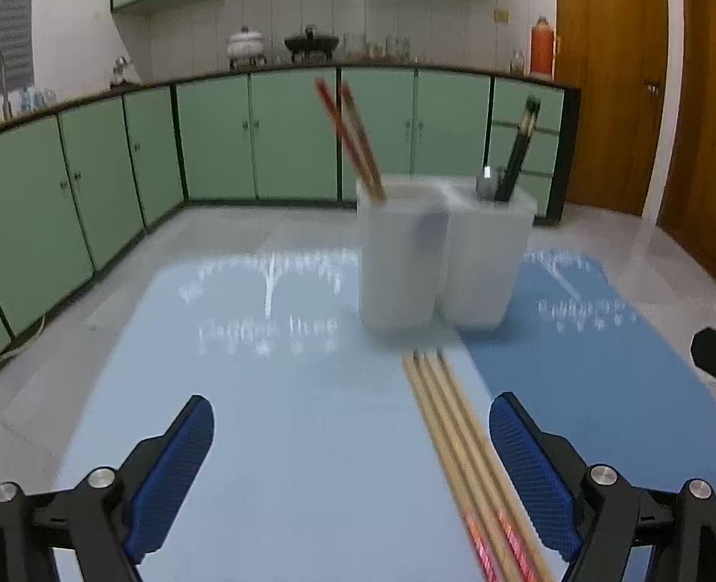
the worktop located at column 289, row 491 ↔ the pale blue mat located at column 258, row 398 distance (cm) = 8.4
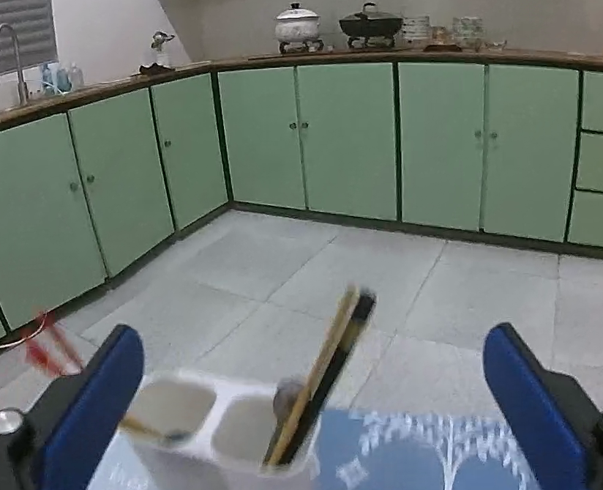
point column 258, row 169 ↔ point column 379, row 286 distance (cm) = 95.5
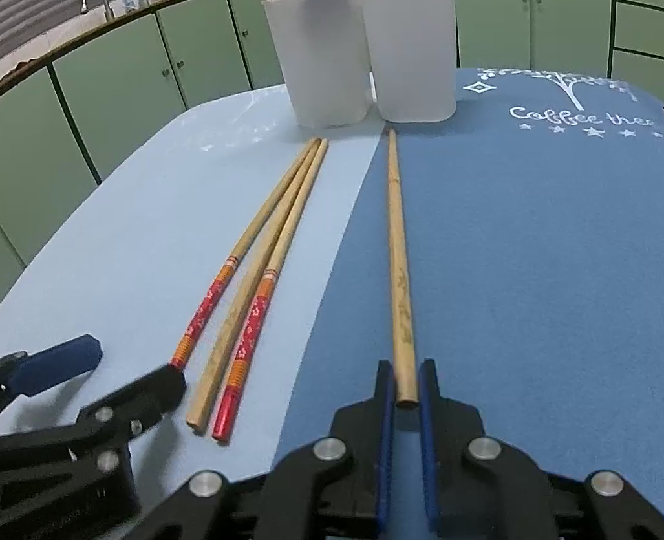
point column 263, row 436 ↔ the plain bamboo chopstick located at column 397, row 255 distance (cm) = 9.6
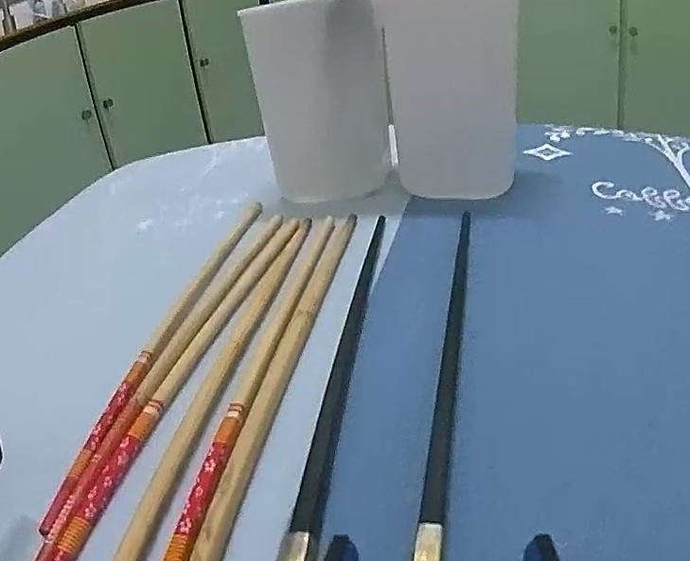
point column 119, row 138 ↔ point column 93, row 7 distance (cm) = 42.7
